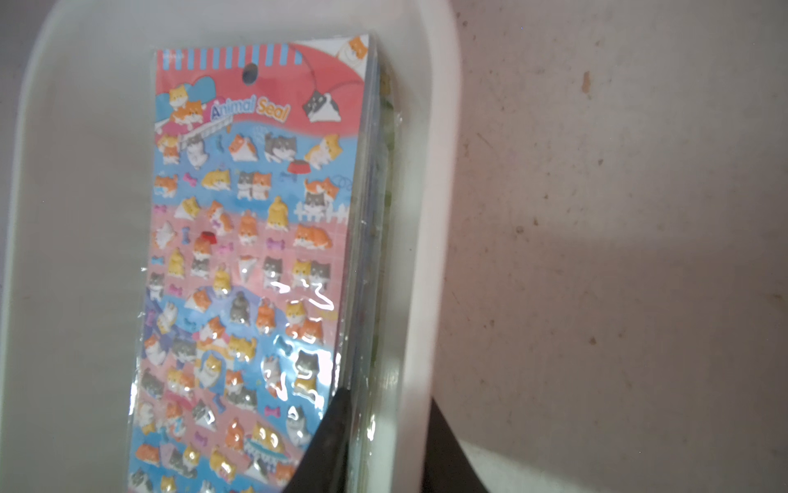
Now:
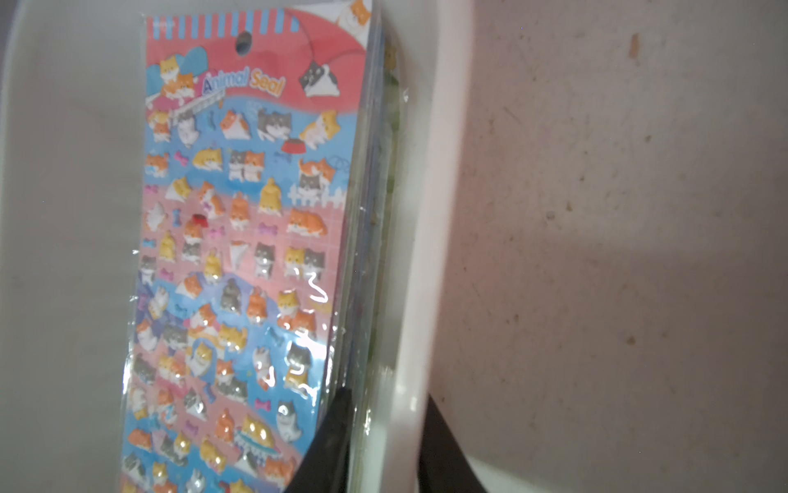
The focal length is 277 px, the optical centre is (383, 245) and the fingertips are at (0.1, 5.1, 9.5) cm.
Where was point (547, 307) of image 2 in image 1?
[519, 312]
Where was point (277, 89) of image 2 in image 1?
[282, 115]
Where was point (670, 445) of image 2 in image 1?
[628, 435]
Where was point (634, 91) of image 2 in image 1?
[587, 121]
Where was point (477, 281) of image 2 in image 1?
[457, 289]
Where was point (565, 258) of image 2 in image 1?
[534, 267]
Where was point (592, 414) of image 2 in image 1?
[560, 409]
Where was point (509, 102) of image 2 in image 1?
[481, 129]
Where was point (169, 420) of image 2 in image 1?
[177, 433]
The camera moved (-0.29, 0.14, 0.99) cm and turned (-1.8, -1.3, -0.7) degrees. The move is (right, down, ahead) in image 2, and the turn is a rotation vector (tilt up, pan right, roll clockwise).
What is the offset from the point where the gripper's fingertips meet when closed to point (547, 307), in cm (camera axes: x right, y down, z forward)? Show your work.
In image 1: (519, 312)
Lens distortion: small
Corrected for the turn = (519, 312) rotated by (1.8, 1.3, 0.7) degrees = (525, 305)
Shift in x = 525 - 547 = -22 px
Pixels from centre = 525 - 383 = 142 px
Depth = (focal length × move right - pixels from centre × move ahead) / shift = (277 × (-0.29) - 142 × 0.99) / (-22) = (-80.33 - 140.58) / (-22) = -220.91 / (-22) = 10.0 cm
Right of the camera ≈ 6.0 cm
Down from the camera ≈ 2.1 cm
Offset = (right, down, depth) - fingertips = (6.0, 2.1, 10.0) - (0.1, 5.1, 9.5) = (5.9, -3.0, 0.5) cm
Between the fingers? no
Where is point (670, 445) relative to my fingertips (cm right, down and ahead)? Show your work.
In image 1: (628, 435)
Lens distortion: small
Corrected for the turn = (628, 435) rotated by (1.8, 1.3, 0.7) degrees = (632, 429)
Shift in x = 632 - 670 = -38 px
Pixels from centre = 632 - 383 = 249 px
Depth = (focal length × move right - pixels from centre × move ahead) / shift = (277 × (-0.29) - 249 × 0.99) / (-38) = (-80.33 - 246.51) / (-38) = -326.84 / (-38) = 8.6 cm
Right of the camera ≈ 9.0 cm
Down from the camera ≈ 5.8 cm
Offset = (right, down, depth) - fingertips = (9.0, 5.8, 8.6) - (0.1, 5.1, 9.5) = (8.9, 0.7, -0.9) cm
Between the fingers? no
